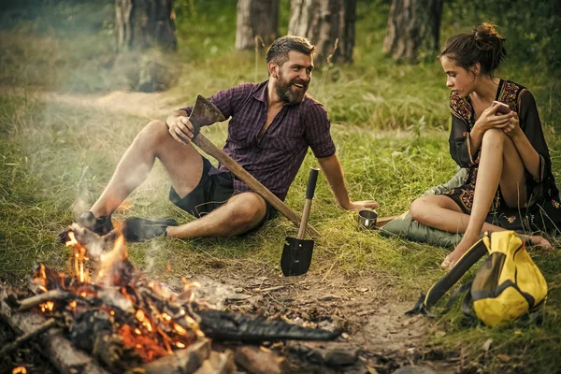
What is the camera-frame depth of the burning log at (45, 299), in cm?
307.5
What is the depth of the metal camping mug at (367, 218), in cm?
464.8
